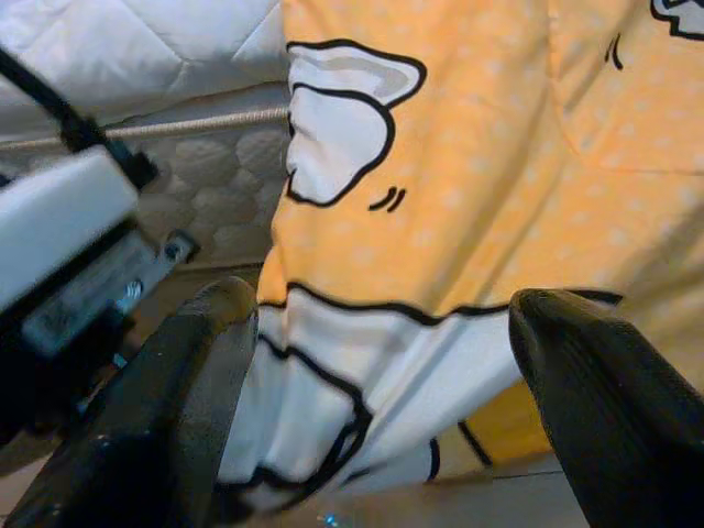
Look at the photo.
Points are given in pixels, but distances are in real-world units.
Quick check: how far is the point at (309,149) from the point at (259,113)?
approximately 6.4 inches

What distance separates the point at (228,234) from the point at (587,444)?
approximately 19.7 inches

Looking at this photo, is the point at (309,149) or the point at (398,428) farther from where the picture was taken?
the point at (309,149)

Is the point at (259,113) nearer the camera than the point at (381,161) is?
nope

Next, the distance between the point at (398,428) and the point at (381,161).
approximately 5.1 inches

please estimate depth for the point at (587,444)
approximately 2.9 inches

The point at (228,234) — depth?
approximately 21.0 inches

